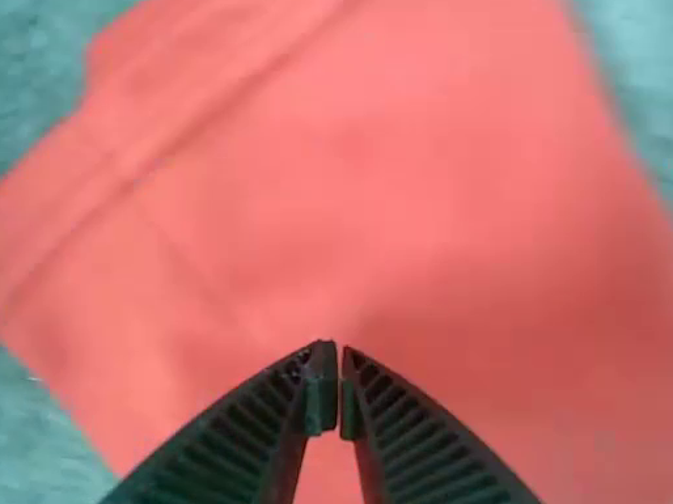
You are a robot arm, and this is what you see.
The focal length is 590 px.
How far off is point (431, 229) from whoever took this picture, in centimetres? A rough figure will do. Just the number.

15

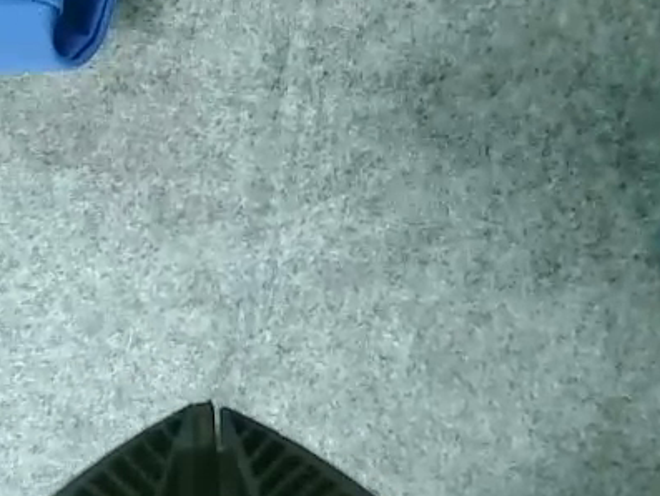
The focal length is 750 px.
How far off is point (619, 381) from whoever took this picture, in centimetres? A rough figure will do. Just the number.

23

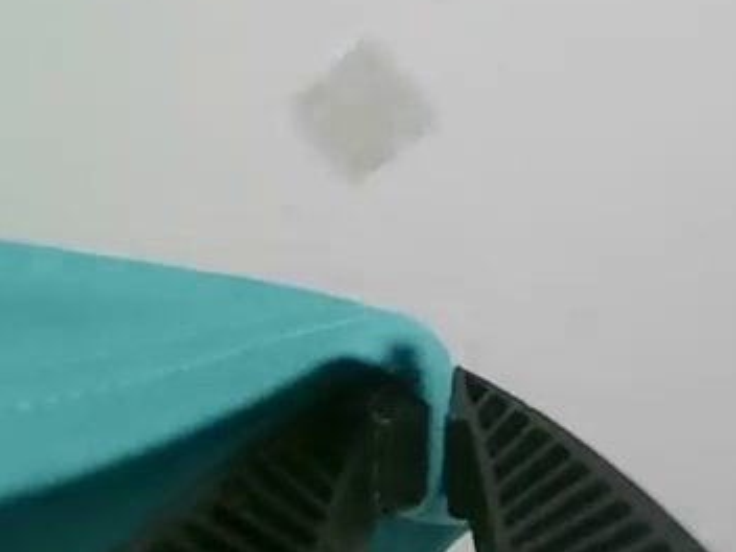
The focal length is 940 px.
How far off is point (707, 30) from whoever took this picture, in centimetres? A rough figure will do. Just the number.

28

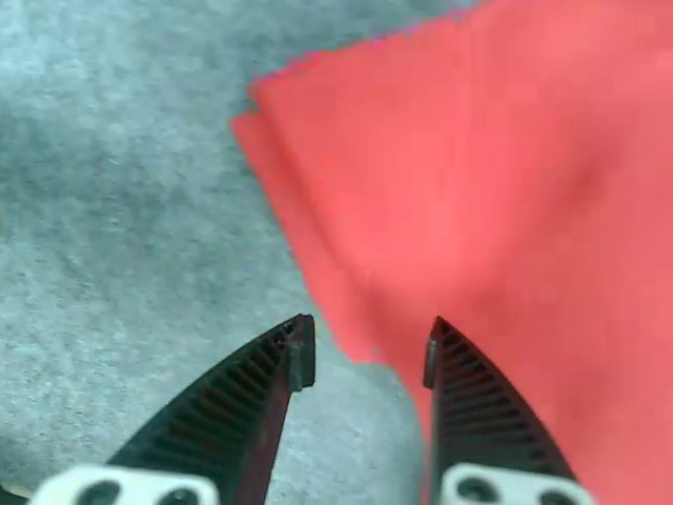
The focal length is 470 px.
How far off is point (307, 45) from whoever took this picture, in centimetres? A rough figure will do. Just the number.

15

